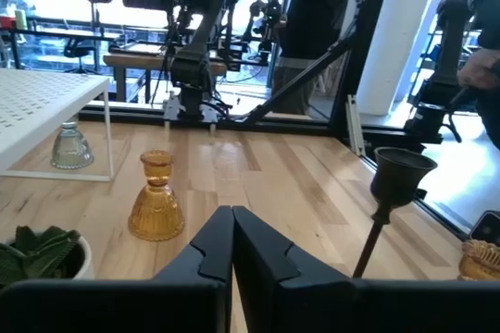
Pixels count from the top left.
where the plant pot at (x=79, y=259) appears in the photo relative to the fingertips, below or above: Below
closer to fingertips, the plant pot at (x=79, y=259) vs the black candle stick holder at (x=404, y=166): The black candle stick holder
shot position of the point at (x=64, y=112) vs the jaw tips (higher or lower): Higher
